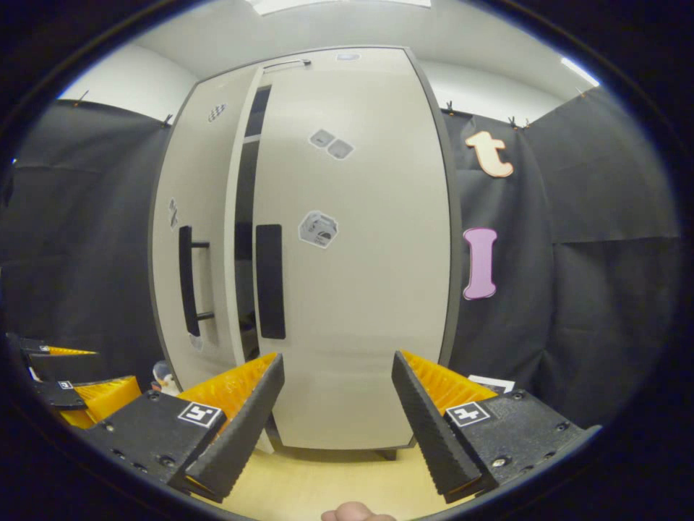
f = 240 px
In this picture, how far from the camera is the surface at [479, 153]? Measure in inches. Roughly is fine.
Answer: 27 in
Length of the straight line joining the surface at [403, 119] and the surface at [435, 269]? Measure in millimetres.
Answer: 189 mm
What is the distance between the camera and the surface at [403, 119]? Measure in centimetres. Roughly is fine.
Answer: 21 cm
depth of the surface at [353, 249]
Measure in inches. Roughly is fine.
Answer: 9 in
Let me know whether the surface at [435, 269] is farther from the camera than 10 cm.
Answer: Yes
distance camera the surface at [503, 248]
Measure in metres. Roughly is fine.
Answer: 0.68 m
